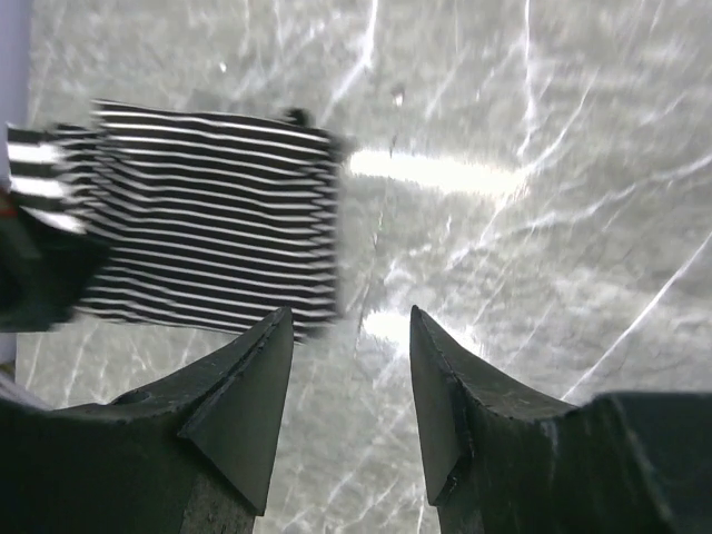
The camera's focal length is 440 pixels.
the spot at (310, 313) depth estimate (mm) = 359
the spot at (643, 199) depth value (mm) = 251
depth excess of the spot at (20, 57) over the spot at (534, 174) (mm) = 280
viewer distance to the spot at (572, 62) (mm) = 263
